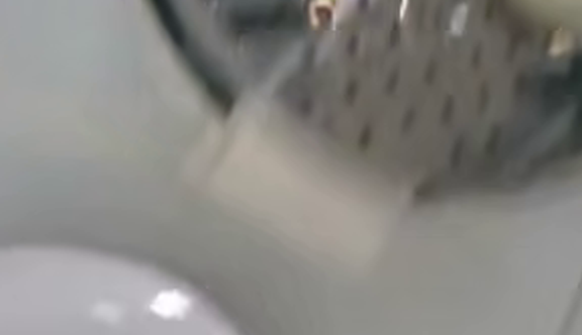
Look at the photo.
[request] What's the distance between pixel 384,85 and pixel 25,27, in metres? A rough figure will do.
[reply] 0.24m
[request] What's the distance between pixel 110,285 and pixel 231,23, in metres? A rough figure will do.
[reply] 0.19m
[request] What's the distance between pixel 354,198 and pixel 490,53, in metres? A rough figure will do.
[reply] 0.14m
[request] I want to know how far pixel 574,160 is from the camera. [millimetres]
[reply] 329mm
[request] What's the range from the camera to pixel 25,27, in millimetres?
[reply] 439mm
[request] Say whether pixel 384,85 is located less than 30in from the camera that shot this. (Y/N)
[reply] Y
